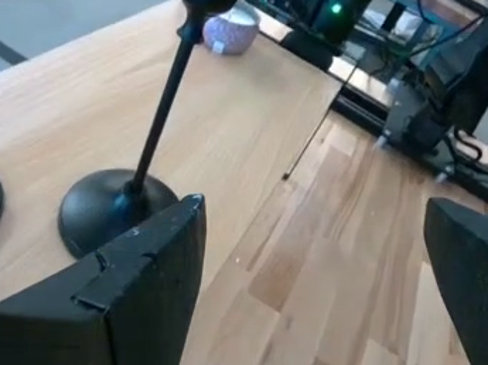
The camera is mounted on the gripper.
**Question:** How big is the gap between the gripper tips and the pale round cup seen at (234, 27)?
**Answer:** about 33.7 centimetres

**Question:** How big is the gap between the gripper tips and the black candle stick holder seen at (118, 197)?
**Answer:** about 16.5 centimetres

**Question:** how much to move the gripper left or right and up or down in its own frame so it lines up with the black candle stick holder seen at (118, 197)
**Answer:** left 9.5 centimetres / down 5.4 centimetres

